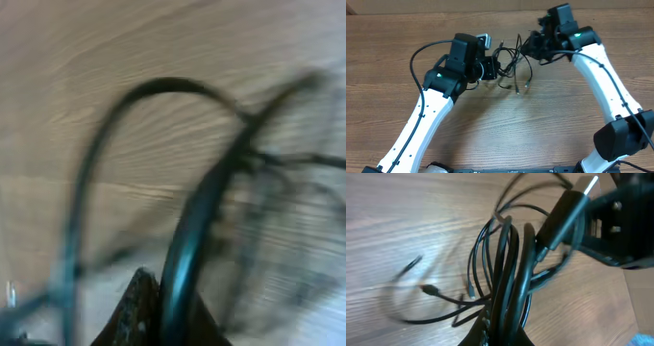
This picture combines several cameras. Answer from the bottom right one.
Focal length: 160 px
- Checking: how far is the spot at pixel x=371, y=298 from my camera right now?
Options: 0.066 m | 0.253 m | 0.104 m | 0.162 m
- 0.253 m
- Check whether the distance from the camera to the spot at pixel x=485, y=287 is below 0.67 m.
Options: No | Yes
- Yes
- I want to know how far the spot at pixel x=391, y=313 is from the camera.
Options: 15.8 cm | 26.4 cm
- 26.4 cm
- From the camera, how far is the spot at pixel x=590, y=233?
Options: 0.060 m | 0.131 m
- 0.131 m
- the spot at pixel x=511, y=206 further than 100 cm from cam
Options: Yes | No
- No
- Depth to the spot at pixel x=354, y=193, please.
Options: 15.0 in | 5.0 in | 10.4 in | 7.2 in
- 10.4 in
